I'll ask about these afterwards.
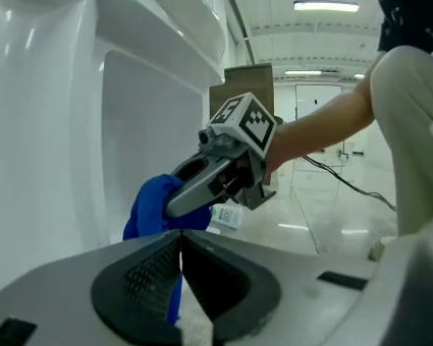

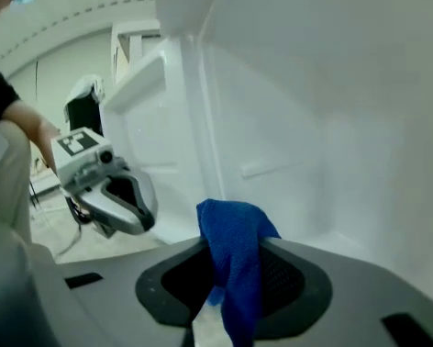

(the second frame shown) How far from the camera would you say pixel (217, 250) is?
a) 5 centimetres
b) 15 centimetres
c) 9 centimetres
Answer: c
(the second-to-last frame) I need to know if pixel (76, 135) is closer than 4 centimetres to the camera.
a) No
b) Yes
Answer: a
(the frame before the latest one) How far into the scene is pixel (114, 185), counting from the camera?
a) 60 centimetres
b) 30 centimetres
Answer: b
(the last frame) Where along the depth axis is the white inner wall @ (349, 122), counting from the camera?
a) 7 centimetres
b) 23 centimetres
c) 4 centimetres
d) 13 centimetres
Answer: d
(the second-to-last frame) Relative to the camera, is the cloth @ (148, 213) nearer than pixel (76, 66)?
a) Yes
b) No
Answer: b
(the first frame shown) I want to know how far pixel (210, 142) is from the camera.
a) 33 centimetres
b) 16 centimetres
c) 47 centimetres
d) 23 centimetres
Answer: d
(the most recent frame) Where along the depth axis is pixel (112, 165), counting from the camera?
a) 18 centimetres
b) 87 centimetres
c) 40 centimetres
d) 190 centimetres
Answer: a
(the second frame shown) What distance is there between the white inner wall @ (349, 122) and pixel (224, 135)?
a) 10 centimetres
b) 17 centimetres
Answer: b
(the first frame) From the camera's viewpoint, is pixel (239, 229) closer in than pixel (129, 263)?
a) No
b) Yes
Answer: a
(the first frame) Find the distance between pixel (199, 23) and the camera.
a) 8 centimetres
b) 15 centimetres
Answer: b
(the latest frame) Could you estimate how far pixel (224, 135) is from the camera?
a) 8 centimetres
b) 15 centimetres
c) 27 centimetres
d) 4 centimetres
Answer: b
